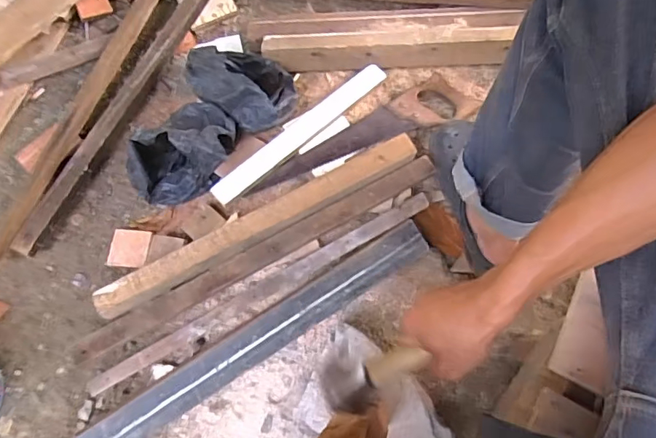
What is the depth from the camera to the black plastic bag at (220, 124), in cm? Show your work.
Opposite edges: (134, 189), (274, 62)
Real span parallel to the image plane ≈ 30.8 cm
Apparent span = sqrt((274 - 134)^2 + (189 - 62)^2) = 189 px
Focal length ≈ 510 px
Distance from the camera = focal length * real span / apparent span = 510 * 30.8 / 189 = 83.1 cm
